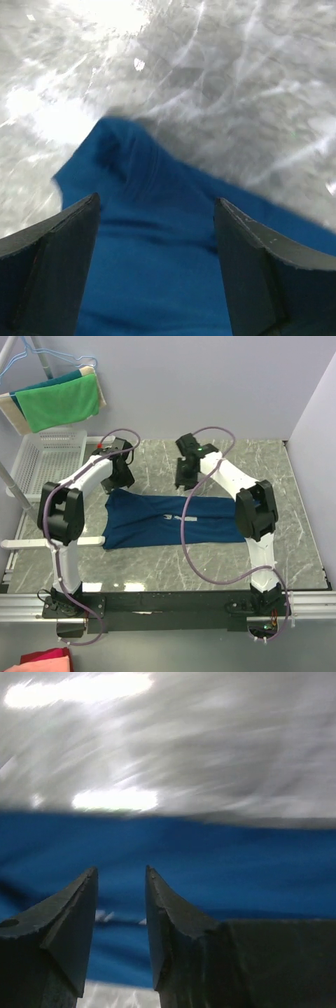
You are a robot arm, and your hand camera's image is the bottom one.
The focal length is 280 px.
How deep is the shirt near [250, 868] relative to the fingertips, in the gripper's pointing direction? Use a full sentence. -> In the gripper's forward direction, the gap from the tips to the shirt near [250, 868] measures 3.4 cm.
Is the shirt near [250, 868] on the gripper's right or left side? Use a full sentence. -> In the photo, the shirt near [250, 868] is found to the right of the gripper.
